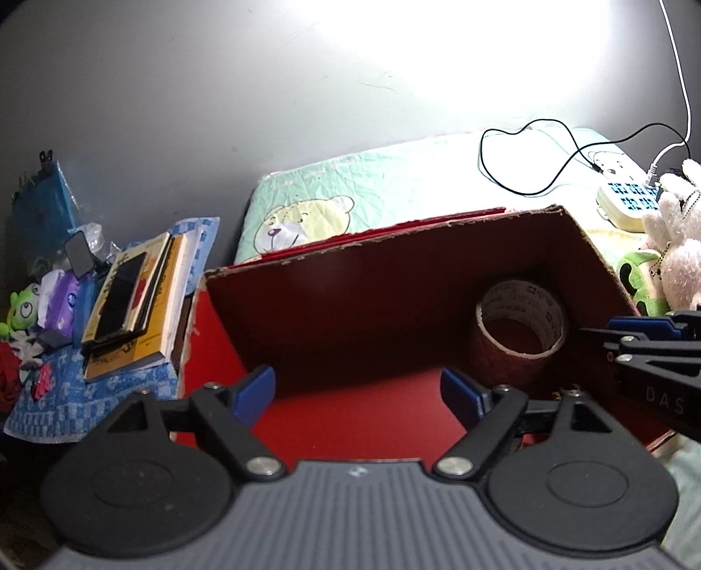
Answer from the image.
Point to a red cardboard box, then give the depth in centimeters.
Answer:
x=350, y=302, 26 centimetres
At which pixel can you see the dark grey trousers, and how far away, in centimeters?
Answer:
I can't see the dark grey trousers here.
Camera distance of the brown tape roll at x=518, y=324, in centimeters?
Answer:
29 centimetres
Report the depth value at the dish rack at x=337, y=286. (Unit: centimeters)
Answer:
I can't see the dish rack here.
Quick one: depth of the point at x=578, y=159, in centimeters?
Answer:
46 centimetres
